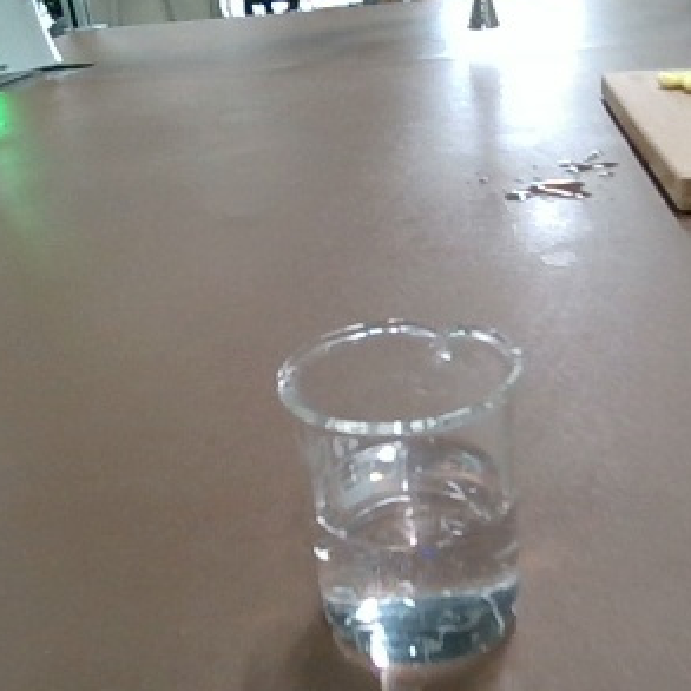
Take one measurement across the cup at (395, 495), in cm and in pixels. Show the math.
Physical size ≈ 5.0 cm
Edges: (312, 495), (515, 495)
Apparent size = 515 - 312 = 203 px
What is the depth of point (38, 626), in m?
0.208
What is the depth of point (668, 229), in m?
0.422
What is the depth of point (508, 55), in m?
0.970
